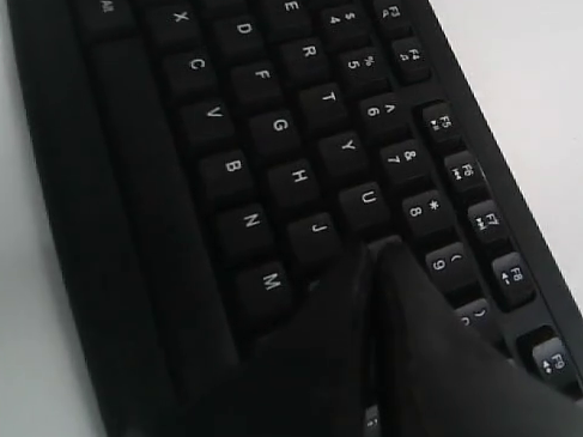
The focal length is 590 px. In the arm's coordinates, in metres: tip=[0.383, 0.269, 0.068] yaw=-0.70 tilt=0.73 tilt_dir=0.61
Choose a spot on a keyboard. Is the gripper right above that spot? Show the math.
Keyboard: at (251, 104)
Where the gripper would land: (310, 333)
Offset right in the picture: about -0.026 m
Offset up in the picture: about 0.071 m
Picture right, in the arm's axes = (cos(yaw), sin(yaw)) = (cos(-0.70), sin(-0.70)) = (0.765, -0.644)
Picture up, in the arm's axes = (-sin(yaw), cos(yaw)) = (0.644, 0.765)
Move = offset right * picture right + offset up * picture up = -0.026 * (0.765, -0.644) + 0.071 * (0.644, 0.765) = (0.026, 0.071) m
New position = tip + move = (0.383, 0.269) + (0.026, 0.071) = (0.409, 0.340) m
Distance to move = sqrt(0.026^2 + 0.071^2) = 0.076 m
Lined up (within 0.02 m)? 0.076 >= 0.02, so no
